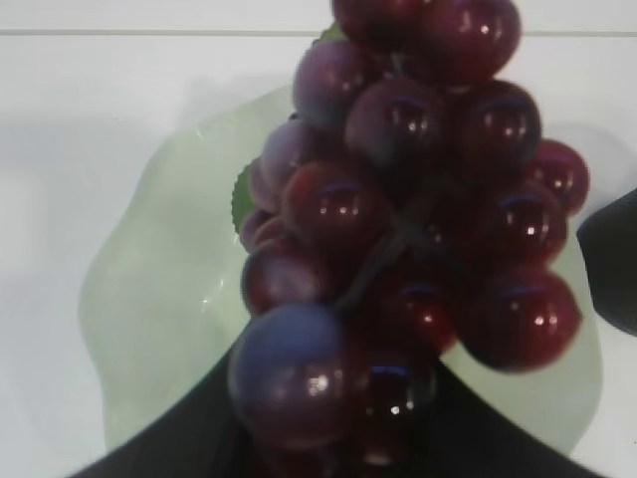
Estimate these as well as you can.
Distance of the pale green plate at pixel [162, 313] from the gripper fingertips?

4.9 inches

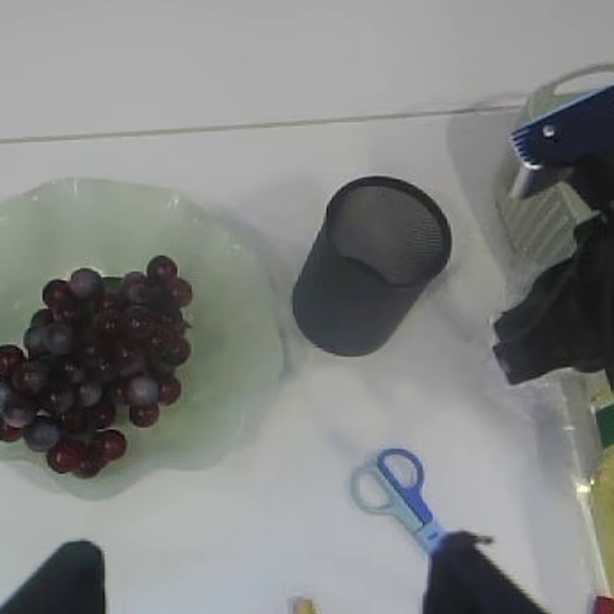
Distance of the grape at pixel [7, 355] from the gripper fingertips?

15.5 inches

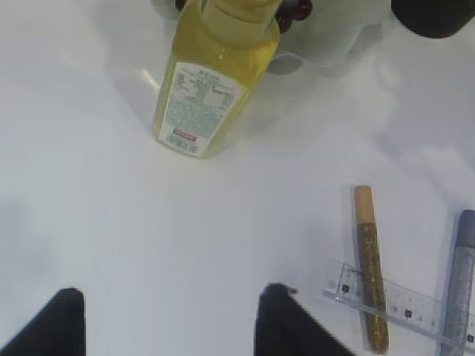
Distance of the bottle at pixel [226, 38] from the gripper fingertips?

8.2 inches

